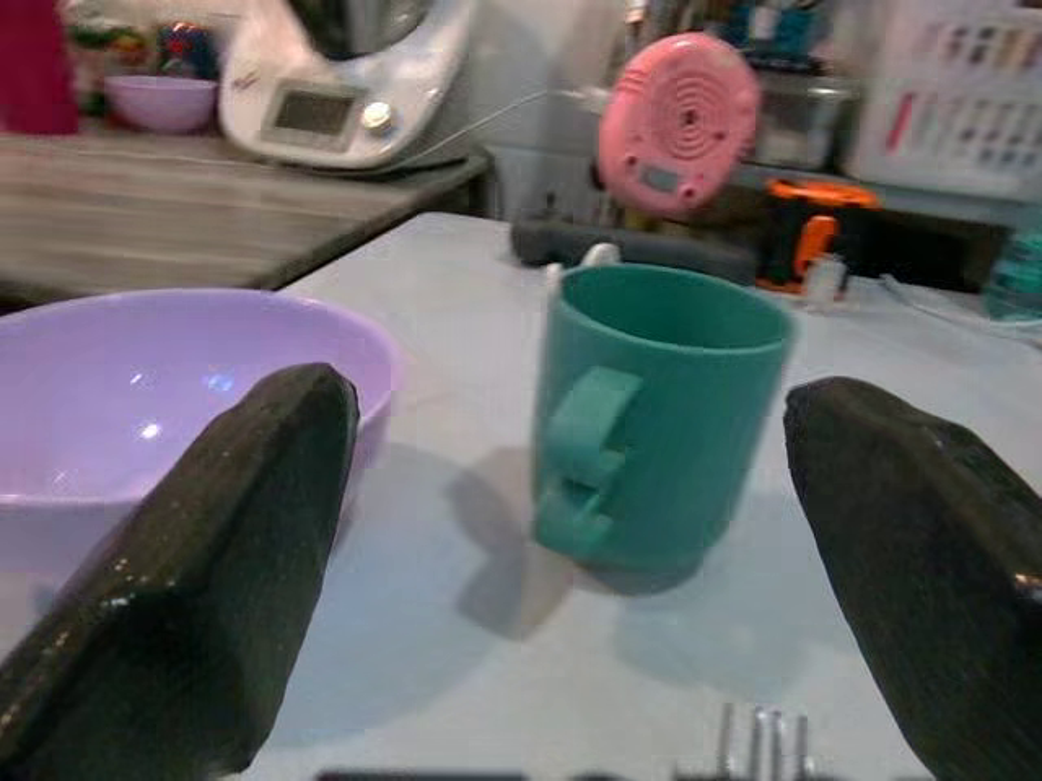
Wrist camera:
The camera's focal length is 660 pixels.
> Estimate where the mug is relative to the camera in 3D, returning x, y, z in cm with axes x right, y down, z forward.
(3.9, -0.5, 17.9)
